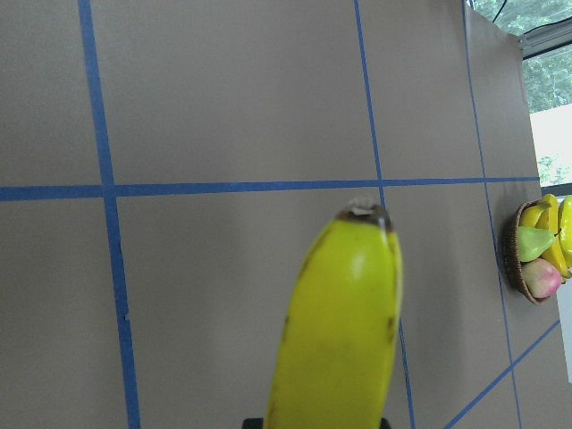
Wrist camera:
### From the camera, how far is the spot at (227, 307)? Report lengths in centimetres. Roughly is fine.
It's roughly 40 centimetres from the lens.

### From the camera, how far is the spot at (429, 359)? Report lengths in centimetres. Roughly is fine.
It's roughly 65 centimetres from the lens.

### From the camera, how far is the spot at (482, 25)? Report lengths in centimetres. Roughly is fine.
It's roughly 97 centimetres from the lens.

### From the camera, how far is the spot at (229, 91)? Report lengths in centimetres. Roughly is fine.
It's roughly 43 centimetres from the lens.

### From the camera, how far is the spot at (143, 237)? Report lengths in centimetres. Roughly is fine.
It's roughly 35 centimetres from the lens.

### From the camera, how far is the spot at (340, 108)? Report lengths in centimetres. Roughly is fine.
It's roughly 56 centimetres from the lens.

